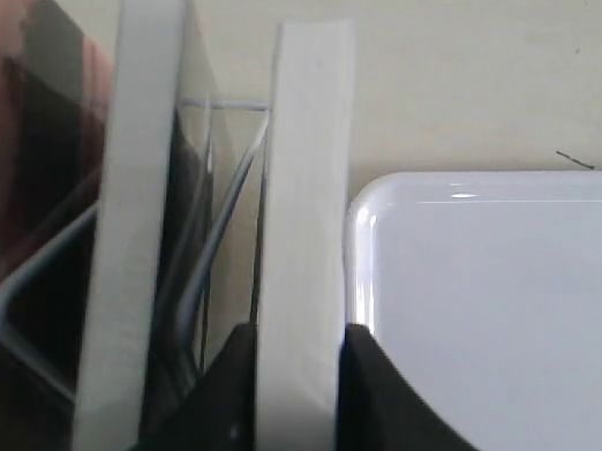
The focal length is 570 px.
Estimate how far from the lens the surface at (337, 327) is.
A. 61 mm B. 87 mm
B. 87 mm
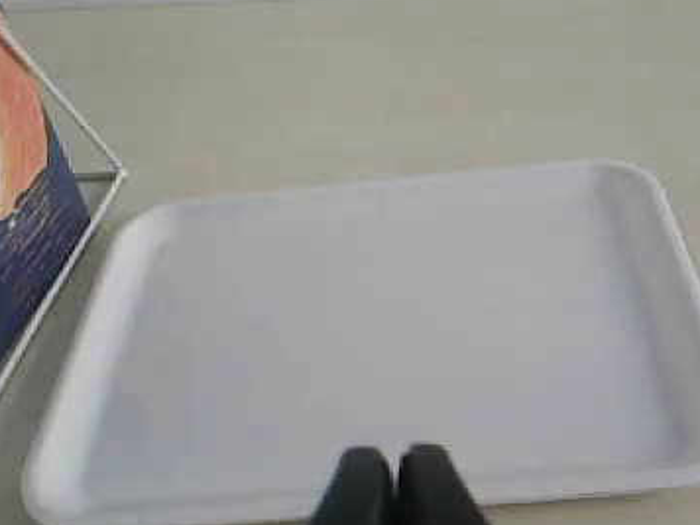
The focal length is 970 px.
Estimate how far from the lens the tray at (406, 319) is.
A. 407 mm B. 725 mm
A. 407 mm
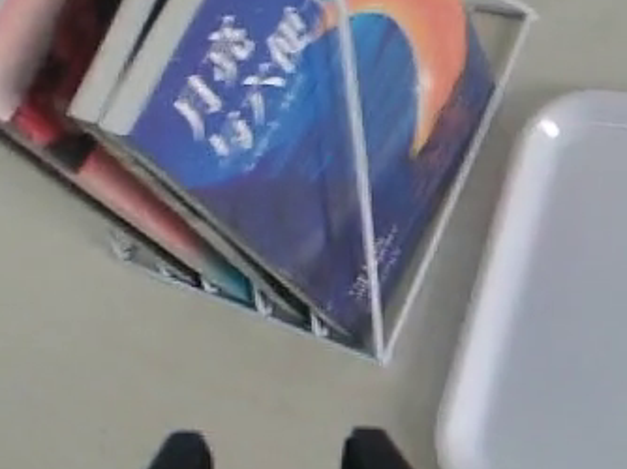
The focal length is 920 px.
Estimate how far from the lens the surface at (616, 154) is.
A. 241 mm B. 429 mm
B. 429 mm
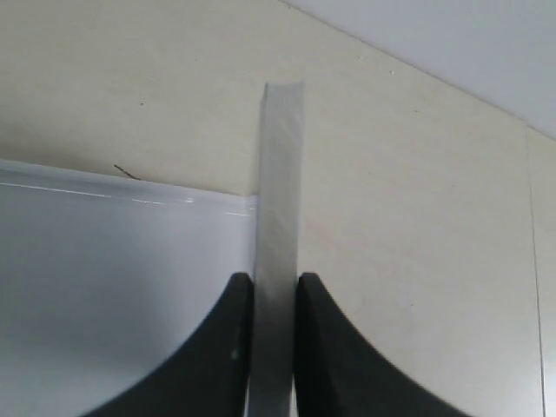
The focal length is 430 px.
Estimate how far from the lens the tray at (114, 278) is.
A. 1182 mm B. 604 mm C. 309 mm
C. 309 mm
